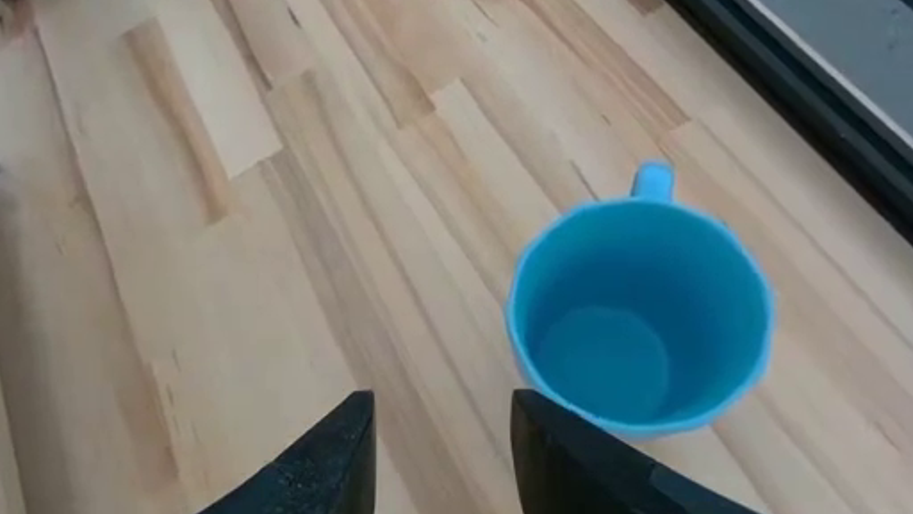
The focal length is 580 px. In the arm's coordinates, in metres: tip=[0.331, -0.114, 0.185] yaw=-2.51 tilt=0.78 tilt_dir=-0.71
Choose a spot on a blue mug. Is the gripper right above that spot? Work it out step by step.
Blue mug: pixel (639, 306)
Spot straight below the gripper: (503, 500)
Offset right in the picture: about 0.072 m
Offset up in the picture: about 0.086 m
Picture right, in the arm's axes = (cos(yaw), sin(yaw)) = (cos(-2.51), sin(-2.51)) = (-0.807, -0.590)
Picture up, in the arm's axes = (-sin(yaw), cos(yaw)) = (0.590, -0.807)
Move = offset right * picture right + offset up * picture up = 0.072 * (-0.807, -0.590) + 0.086 * (0.590, -0.807) = (-0.007, -0.112) m
New position = tip + move = (0.331, -0.114) + (-0.007, -0.112) = (0.324, -0.226) m
Length of the move = sqrt((-0.007)^2 + (-0.112)^2) = 0.112 m
Lined up (within 0.02 m)? 0.112 >= 0.02, so no
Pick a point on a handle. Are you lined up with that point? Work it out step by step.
Handle: pixel (655, 174)
Spot straight below the gripper: (503, 500)
Offset right in the picture: about 0.075 m
Offset up in the picture: about 0.119 m
Picture right, in the arm's axes = (cos(yaw), sin(yaw)) = (cos(-2.51), sin(-2.51)) = (-0.807, -0.590)
Picture up, in the arm's axes = (-sin(yaw), cos(yaw)) = (0.590, -0.807)
Move = offset right * picture right + offset up * picture up = 0.075 * (-0.807, -0.590) + 0.119 * (0.590, -0.807) = (0.010, -0.140) m
New position = tip + move = (0.331, -0.114) + (0.010, -0.140) = (0.341, -0.254) m
Length of the move = sqrt(0.010^2 + (-0.140)^2) = 0.140 m
Lined up (within 0.02 m)? 0.140 >= 0.02, so no
